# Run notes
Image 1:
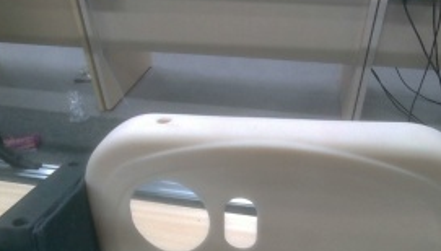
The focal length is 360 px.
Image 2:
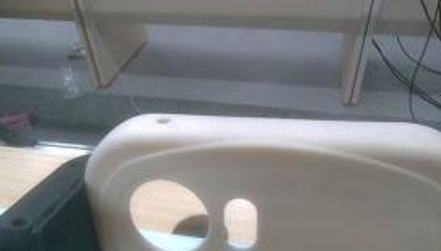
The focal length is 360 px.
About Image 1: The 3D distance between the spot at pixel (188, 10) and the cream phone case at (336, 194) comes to 1.5m.
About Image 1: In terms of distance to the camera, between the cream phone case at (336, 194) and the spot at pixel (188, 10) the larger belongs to the spot at pixel (188, 10).
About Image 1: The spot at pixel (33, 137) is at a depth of 1.6m.
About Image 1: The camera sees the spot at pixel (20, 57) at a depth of 2.4m.
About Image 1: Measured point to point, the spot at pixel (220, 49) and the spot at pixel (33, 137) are 0.9m apart.
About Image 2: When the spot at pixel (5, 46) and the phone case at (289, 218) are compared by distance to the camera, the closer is the phone case at (289, 218).
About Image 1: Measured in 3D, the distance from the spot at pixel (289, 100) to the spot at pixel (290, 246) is 1.9m.
